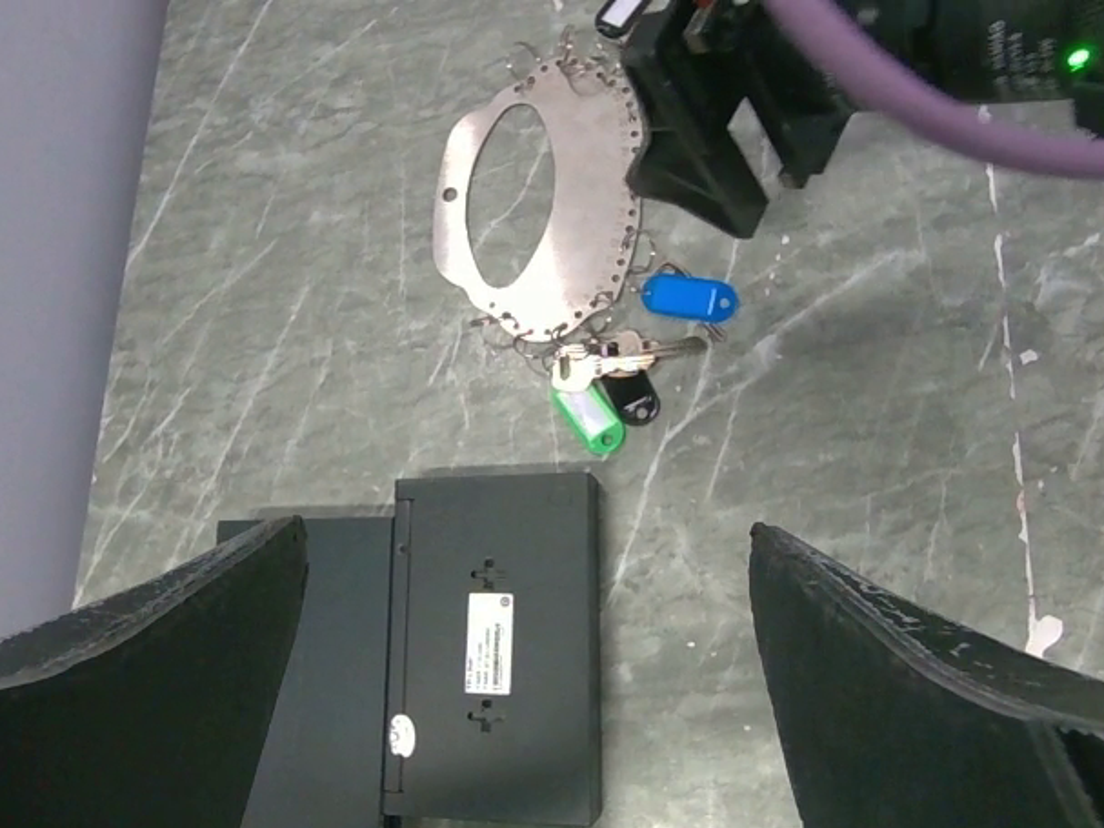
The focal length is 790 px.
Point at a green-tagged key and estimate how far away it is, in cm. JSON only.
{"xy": [584, 404], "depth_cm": 40.5}
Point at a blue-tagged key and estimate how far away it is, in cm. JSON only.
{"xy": [681, 295], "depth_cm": 40.3}
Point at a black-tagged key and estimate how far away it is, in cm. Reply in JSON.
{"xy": [632, 392], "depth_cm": 40.4}
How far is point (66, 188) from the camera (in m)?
0.484
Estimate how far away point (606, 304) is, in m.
0.418
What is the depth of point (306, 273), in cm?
46.5
